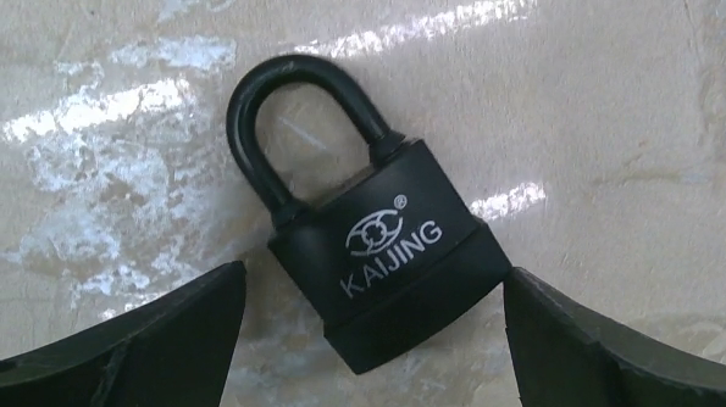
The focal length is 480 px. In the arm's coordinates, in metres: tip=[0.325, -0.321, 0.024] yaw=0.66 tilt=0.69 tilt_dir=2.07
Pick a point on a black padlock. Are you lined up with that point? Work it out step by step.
Black padlock: pixel (392, 258)
Going straight down, the gripper lands at: (372, 274)
Error right in the picture ≈ 0.004 m
Error up in the picture ≈ 0.010 m
Picture right, in the arm's axes = (cos(yaw), sin(yaw)) = (cos(0.66), sin(0.66)) = (0.790, 0.613)
Picture up, in the arm's axes = (-sin(yaw), cos(yaw)) = (-0.613, 0.790)
Move = error right * picture right + error up * picture up = 0.004 * (0.790, 0.613) + 0.010 * (-0.613, 0.790) = (-0.003, 0.010) m
Target = tip + move = (0.325, -0.321) + (-0.003, 0.010) = (0.322, -0.311) m
Distance to move = sqrt((-0.003)^2 + 0.010^2) = 0.010 m
Lined up (within 0.02 m)? 0.010 < 0.02, so yes
